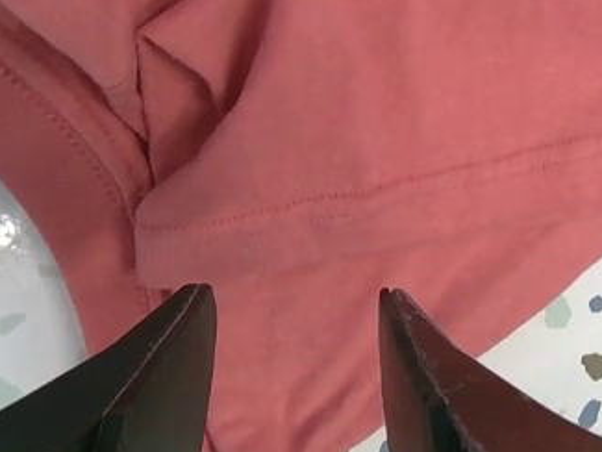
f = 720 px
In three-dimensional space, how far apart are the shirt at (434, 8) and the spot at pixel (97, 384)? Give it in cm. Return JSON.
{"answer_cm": 14.3}
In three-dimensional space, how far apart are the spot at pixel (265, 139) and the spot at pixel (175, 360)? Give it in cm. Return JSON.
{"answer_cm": 9.0}
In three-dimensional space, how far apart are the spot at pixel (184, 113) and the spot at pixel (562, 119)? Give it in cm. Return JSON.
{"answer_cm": 12.2}
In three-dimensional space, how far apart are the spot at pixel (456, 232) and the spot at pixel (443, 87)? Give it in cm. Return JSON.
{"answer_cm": 4.7}
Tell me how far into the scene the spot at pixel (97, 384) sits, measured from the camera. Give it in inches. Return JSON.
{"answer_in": 3.7}
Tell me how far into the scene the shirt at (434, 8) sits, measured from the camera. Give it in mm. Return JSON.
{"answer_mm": 195}
